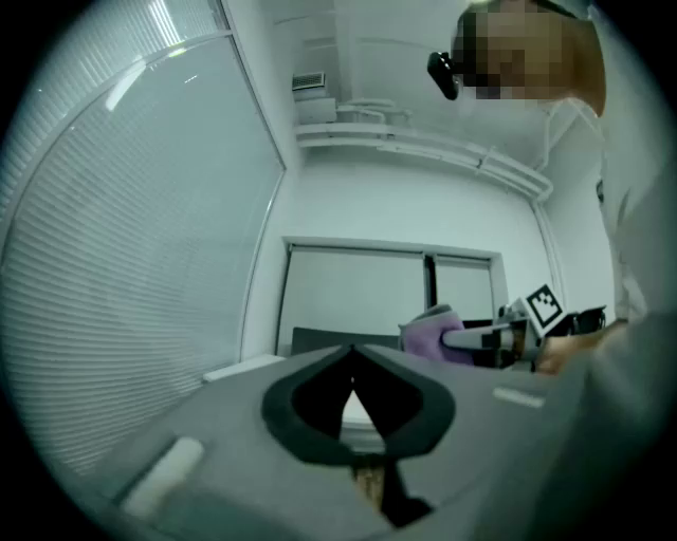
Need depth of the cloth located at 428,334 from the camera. ~23.2 centimetres
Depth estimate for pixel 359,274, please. ~156.7 centimetres
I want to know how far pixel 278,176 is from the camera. ~140.0 centimetres
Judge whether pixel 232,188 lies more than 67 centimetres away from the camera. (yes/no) yes
